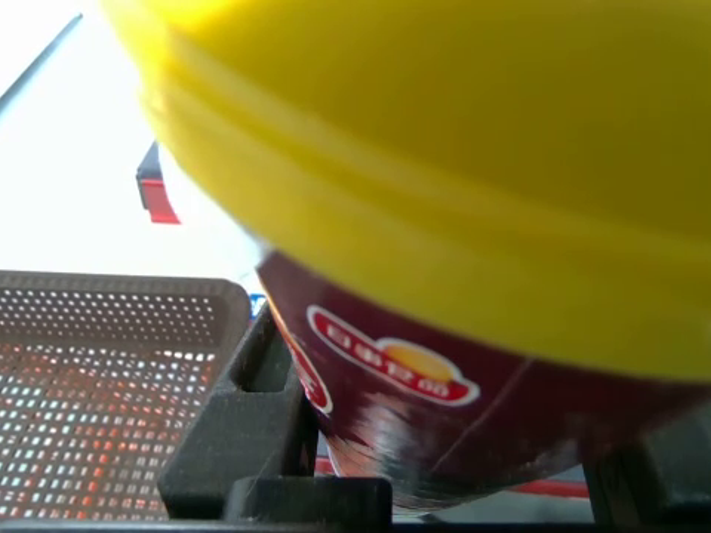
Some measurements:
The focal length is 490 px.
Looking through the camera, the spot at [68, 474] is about 17 in away.
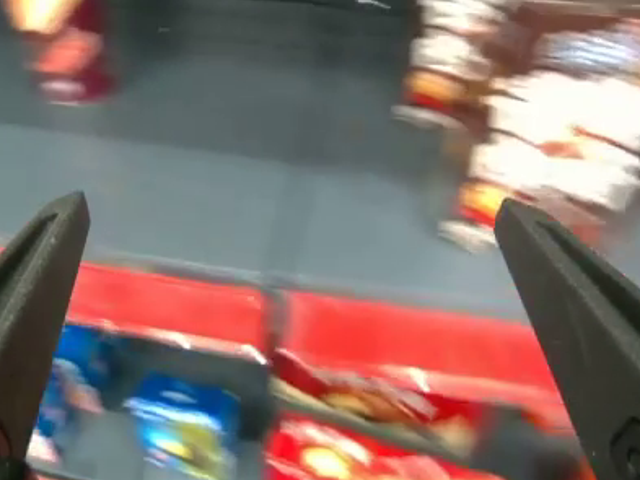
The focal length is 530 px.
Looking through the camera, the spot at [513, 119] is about 13 in away.
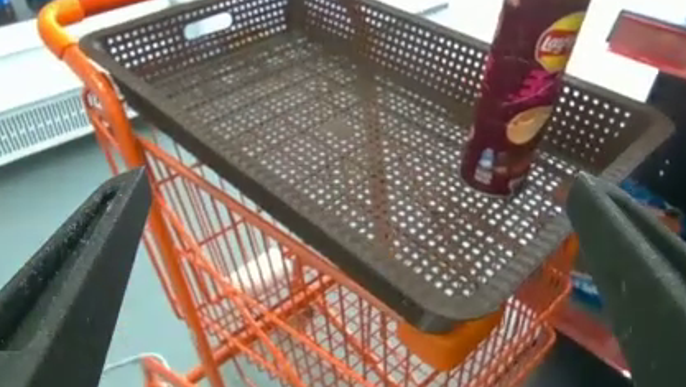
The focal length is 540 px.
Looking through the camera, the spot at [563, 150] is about 24 in away.
